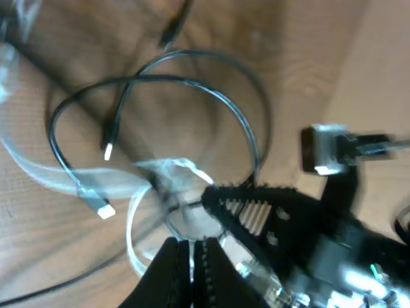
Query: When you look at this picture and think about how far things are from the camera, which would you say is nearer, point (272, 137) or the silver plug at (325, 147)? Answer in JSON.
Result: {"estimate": "silver plug at (325, 147)"}
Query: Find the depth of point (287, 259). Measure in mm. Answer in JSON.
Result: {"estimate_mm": 199}
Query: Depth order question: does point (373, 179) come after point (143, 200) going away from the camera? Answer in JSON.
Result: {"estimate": true}
